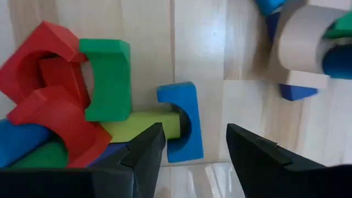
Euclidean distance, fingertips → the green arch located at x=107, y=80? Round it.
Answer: 3 inches in a straight line.
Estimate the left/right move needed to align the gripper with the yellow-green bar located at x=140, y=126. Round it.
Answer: Around 2 inches to the left.
